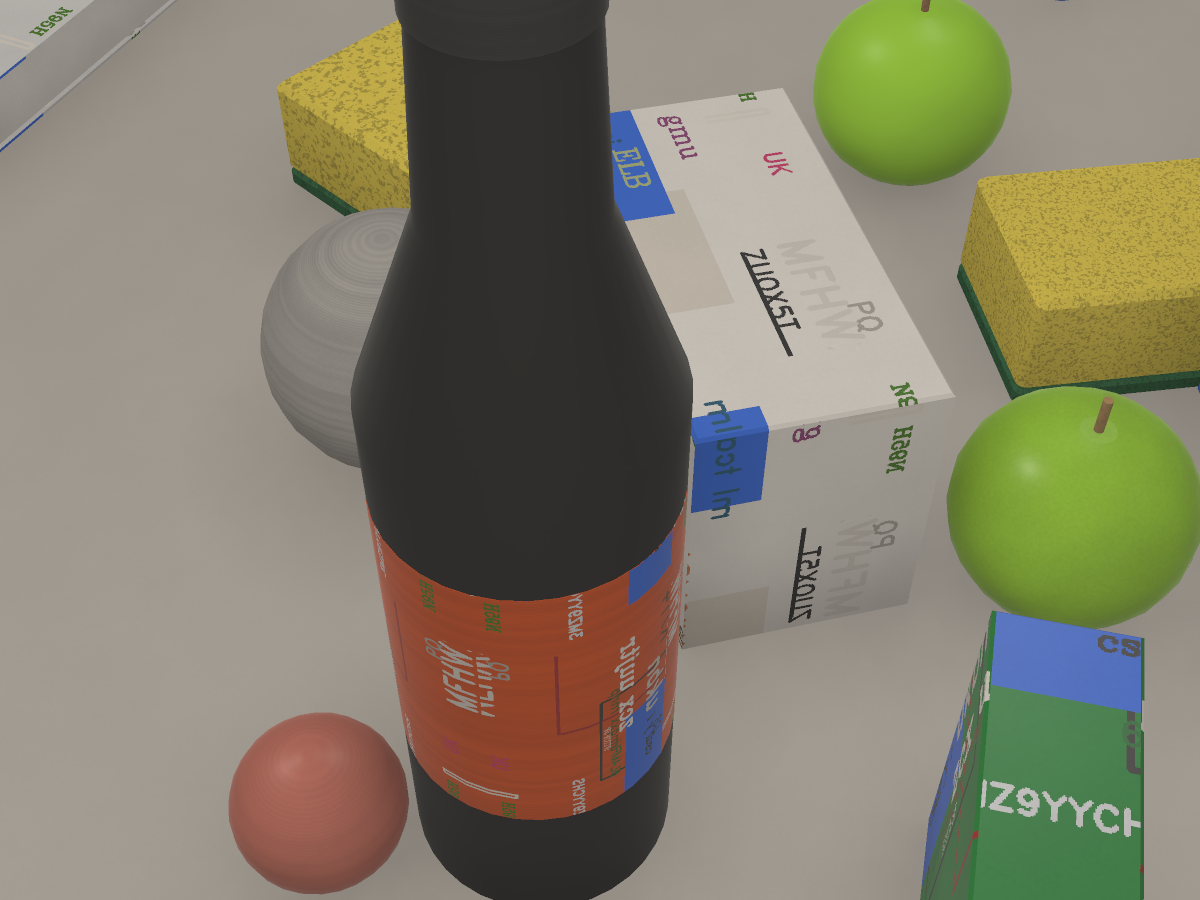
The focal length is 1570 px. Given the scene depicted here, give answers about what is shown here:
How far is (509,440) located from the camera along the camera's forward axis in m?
0.249

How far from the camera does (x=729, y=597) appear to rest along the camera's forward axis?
393 mm

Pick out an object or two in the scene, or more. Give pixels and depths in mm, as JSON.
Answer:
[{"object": "box", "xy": [781, 369], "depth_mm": 362}]

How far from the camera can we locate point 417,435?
254 mm

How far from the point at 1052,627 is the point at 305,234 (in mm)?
300

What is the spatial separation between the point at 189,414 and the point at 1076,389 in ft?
0.819

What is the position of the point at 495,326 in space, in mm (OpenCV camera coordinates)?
(-16, -19, 240)

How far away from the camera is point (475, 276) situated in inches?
9.33

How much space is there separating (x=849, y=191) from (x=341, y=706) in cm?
25.5

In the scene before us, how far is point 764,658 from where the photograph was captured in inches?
15.89

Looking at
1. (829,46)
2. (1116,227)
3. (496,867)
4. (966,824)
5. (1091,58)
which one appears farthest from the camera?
(1091,58)

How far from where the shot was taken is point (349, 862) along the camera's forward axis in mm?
338

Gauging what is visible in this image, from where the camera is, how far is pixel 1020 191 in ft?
1.538

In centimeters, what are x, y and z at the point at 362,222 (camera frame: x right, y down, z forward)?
(-6.2, -5.9, 41.1)

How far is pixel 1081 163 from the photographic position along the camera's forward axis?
54.4 centimetres

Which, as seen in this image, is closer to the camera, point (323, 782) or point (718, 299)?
point (323, 782)

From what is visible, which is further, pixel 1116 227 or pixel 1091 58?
pixel 1091 58

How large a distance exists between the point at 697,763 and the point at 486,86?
21.4cm
